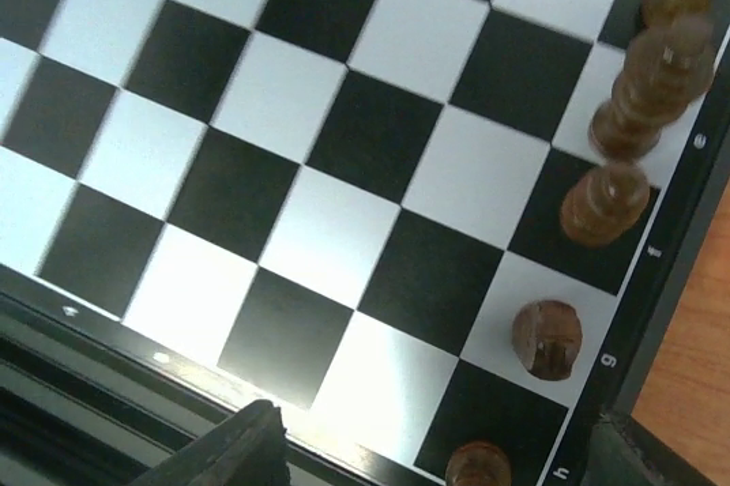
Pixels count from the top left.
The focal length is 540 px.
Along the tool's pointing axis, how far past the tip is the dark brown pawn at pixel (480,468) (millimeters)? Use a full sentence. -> The along-axis distance from the fingertips to the dark brown pawn at pixel (480,468) works out to 21 millimeters.
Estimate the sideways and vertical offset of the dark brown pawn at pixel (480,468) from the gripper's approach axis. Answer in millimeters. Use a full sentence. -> Aligning the claw with the dark brown pawn at pixel (480,468) in the end effector's frame takes 9 millimeters right and 30 millimeters down.
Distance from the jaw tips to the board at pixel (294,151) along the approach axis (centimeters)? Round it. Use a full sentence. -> To be level with the board at pixel (294,151), the gripper must still advance 8 centimeters.
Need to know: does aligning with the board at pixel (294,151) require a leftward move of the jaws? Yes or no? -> Yes
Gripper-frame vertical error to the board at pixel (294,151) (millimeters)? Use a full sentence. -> The up/down move of the end effector in its own frame that lines it up with the board at pixel (294,151) is 30 millimeters up.
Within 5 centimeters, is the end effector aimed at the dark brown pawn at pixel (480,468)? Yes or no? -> Yes
